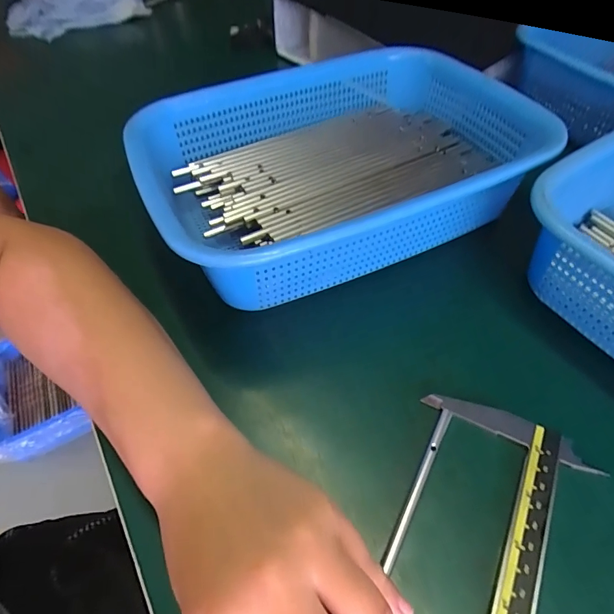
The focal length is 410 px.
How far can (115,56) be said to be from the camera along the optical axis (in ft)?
1.91

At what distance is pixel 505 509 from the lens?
20.1cm

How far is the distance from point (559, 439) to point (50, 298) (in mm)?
283

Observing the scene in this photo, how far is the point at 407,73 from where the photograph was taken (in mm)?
360

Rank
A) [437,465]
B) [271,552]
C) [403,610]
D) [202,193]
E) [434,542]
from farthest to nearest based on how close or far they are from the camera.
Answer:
[202,193] → [437,465] → [434,542] → [403,610] → [271,552]

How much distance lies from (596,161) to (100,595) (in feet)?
1.36

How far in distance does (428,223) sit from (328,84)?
0.582 ft

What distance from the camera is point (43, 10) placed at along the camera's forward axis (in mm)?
512

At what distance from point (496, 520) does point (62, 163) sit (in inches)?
26.21

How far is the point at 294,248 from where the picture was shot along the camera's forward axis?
0.22 meters

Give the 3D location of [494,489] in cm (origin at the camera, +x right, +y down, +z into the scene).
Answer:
(9.6, 9.3, 20.8)

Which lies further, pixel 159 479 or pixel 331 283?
pixel 331 283

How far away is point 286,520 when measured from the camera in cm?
14.8

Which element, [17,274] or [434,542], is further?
[17,274]

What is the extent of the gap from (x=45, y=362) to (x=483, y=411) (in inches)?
9.59

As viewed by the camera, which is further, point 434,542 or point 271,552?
point 434,542

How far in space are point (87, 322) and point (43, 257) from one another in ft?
0.17

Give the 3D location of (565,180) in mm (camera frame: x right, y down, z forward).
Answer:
(163, -80, 257)

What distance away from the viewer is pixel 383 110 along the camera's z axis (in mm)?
387

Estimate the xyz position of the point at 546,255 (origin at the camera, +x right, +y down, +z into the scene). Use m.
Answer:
(0.150, -0.032, 0.255)

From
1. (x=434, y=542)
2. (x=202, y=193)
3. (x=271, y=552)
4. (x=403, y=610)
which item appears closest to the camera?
(x=271, y=552)

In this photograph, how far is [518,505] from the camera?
0.20 meters

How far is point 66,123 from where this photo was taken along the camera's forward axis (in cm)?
51.1
